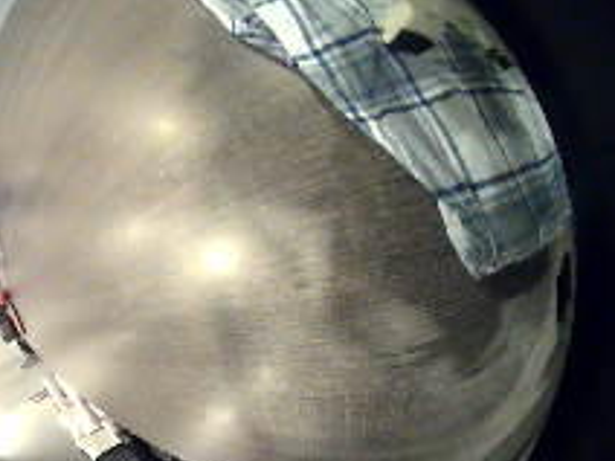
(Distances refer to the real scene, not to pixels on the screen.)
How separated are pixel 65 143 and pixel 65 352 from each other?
14.60 inches

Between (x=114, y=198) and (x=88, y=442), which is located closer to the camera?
(x=114, y=198)

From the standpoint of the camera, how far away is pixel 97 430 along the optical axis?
0.694 meters

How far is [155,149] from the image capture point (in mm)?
96

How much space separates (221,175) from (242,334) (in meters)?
0.085

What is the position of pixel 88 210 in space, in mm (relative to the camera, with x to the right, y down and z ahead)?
(-159, -24, 108)

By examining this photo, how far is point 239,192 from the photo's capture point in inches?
3.79

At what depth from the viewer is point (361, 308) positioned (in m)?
0.099

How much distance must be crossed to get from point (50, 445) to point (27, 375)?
1.405m

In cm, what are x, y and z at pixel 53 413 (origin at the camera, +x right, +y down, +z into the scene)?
(-364.8, 308.5, 96.5)

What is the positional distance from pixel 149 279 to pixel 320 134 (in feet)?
0.417

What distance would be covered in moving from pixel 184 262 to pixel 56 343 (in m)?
0.419

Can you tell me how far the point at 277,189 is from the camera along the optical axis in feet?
0.310

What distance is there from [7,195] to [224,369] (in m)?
0.482

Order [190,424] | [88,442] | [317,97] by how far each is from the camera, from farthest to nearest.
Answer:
[88,442], [190,424], [317,97]

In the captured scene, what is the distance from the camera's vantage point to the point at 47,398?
102.5cm

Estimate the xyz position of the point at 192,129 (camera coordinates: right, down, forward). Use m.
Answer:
(-0.049, -0.052, 0.093)

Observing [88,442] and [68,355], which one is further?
[88,442]

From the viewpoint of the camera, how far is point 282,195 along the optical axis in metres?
0.095

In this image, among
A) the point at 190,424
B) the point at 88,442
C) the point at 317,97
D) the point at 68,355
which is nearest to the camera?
the point at 317,97

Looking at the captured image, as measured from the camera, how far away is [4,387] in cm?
38.2

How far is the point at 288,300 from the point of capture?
0.102 metres

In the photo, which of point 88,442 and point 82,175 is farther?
point 88,442
